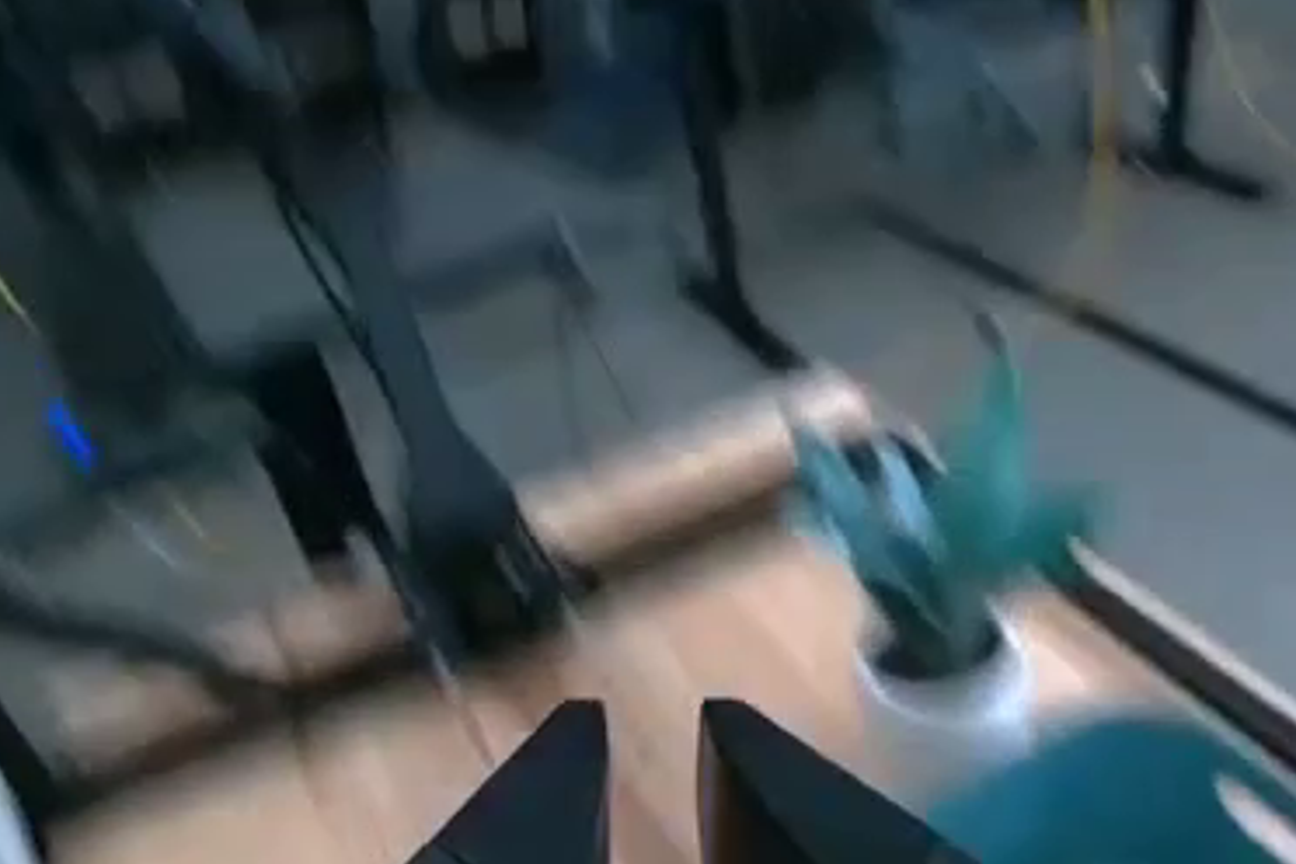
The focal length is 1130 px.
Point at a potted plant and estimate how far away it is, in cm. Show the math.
Position in the image: (949, 531)
Edges: (863, 580), (1085, 506)
Apparent span = sqrt((1085 - 863)**2 + (580 - 506)**2) = 234 px
Physical span ~ 12.4 cm
Distance from the camera = focal length * physical span / apparent span = 1130 * 12.4 / 234 = 59.9 cm
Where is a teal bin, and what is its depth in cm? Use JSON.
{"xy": [1144, 827], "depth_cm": 59.1}
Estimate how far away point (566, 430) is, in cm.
292.0
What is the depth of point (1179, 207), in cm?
305.9
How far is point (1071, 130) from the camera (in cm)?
363.0
